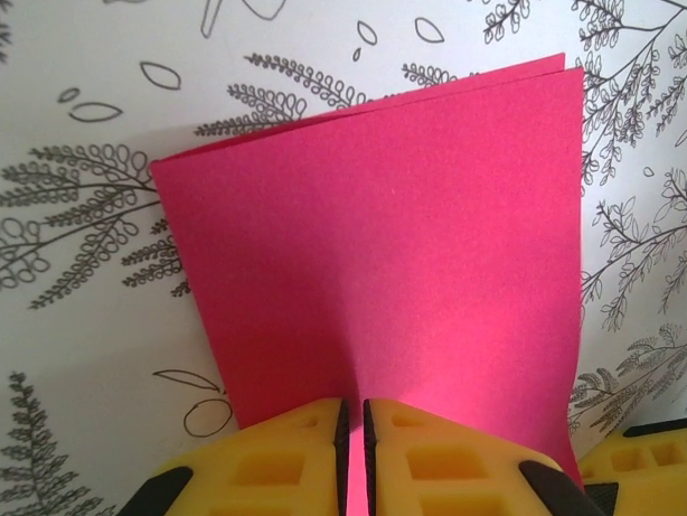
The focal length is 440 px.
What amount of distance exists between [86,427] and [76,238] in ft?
0.103

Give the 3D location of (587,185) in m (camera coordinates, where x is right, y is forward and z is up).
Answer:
(0.064, 0.113, 0.019)

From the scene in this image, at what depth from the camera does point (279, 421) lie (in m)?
0.078

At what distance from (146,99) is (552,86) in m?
0.084

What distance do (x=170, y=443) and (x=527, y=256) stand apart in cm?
8.9

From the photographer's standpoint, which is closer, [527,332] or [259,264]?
[259,264]

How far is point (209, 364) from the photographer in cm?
7.7

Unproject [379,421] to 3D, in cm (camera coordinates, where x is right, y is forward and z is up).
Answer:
(0.6, 7.7, -2.9)

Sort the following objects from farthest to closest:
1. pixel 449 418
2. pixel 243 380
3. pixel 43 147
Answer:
pixel 449 418
pixel 243 380
pixel 43 147

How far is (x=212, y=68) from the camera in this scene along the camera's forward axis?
0.065 meters

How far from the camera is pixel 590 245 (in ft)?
0.395

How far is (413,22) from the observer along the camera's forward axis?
0.255 feet

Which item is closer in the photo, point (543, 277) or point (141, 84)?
point (141, 84)

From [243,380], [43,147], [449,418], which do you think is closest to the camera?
[43,147]

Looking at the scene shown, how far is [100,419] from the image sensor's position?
0.233 ft

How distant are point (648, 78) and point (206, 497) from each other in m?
0.138

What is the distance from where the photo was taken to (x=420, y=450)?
0.069 meters

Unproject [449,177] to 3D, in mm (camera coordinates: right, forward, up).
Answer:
(22, 89, 17)

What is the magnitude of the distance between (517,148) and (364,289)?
4.7 cm

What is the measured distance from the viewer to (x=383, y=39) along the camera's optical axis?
0.249 ft

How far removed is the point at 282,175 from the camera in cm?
7.3

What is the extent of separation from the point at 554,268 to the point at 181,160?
0.310 feet

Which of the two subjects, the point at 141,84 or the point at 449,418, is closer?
the point at 141,84
